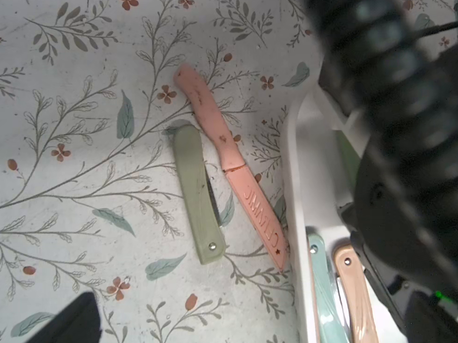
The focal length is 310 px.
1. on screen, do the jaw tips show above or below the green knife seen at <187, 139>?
Below.
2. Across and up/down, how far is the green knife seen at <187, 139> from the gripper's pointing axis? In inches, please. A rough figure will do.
Left by 2 in, down by 1 in.
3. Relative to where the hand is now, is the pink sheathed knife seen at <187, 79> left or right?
Left.
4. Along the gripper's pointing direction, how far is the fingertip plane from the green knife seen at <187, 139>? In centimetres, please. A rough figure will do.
Around 15 cm.
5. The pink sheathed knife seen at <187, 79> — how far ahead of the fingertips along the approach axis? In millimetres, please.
Around 171 mm.
